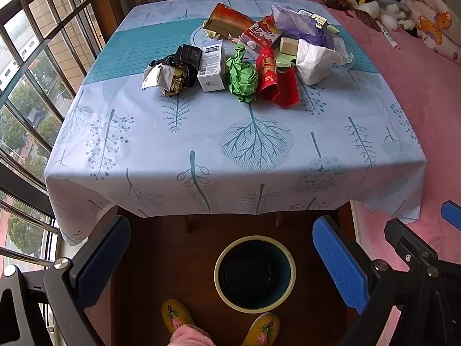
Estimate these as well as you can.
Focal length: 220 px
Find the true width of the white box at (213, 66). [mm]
39 mm
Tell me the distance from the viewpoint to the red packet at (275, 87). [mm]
288 mm
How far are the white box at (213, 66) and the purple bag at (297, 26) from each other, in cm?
18.5 cm
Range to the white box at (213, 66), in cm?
31.2 cm
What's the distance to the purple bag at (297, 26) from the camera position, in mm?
330 mm
